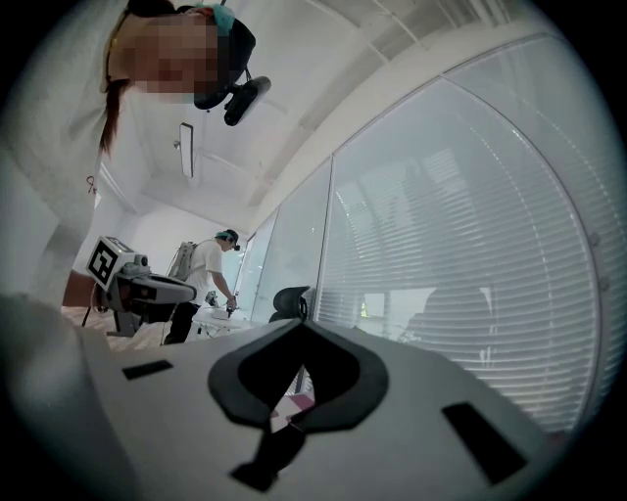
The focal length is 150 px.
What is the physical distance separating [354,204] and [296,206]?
0.855m

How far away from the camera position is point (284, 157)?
250.5cm

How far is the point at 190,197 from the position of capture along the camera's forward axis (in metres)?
3.046

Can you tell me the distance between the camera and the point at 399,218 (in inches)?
22.05

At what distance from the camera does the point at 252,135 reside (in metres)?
2.069

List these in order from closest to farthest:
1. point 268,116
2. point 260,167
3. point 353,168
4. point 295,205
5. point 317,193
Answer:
1. point 353,168
2. point 317,193
3. point 295,205
4. point 268,116
5. point 260,167

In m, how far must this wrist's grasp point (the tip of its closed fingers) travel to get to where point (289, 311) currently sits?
0.734

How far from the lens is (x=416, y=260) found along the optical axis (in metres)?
0.454

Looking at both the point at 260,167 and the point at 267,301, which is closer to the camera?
the point at 267,301

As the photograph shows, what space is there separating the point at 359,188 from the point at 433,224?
0.507m

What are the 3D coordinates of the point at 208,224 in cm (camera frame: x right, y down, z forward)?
(-250.6, -63.1, 325.9)

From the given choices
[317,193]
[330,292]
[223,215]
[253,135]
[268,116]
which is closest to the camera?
[330,292]

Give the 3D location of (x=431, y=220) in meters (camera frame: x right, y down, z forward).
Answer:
(0.449, -0.106, 0.441)

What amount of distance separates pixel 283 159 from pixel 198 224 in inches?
100.33

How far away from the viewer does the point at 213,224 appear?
333.1cm

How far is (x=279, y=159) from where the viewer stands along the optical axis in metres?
2.540

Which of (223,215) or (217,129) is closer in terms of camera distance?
(217,129)

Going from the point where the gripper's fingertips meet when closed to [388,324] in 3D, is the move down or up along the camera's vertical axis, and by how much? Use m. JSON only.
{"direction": "down", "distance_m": 0.218}

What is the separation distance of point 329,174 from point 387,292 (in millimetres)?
1049

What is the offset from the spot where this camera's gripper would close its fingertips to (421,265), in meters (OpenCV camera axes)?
(0.399, 0.002, 0.329)

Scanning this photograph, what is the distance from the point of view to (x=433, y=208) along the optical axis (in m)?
0.443

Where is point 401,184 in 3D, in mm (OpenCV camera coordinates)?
(433, -305, 589)

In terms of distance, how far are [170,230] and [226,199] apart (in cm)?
162.4

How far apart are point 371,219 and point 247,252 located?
314.8 centimetres

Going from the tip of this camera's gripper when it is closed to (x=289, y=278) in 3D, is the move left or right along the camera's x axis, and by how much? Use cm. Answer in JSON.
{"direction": "left", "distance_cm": 14.5}

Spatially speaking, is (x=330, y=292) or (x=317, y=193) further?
(x=317, y=193)

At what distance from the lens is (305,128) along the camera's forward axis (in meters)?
1.965
